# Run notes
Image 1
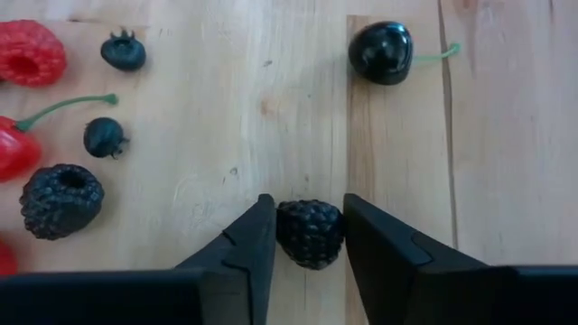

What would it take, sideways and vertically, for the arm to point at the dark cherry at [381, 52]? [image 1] right 25 mm; up 55 mm
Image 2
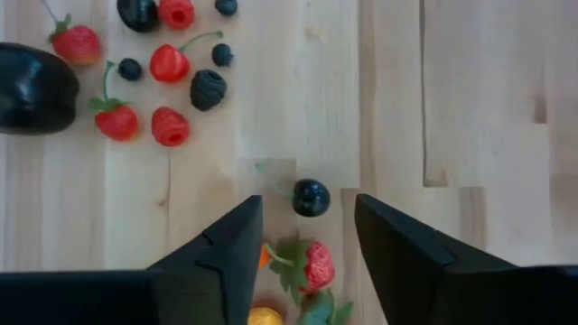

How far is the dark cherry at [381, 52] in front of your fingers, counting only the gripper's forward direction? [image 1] 22 mm
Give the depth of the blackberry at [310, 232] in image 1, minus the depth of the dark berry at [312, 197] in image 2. -87 mm
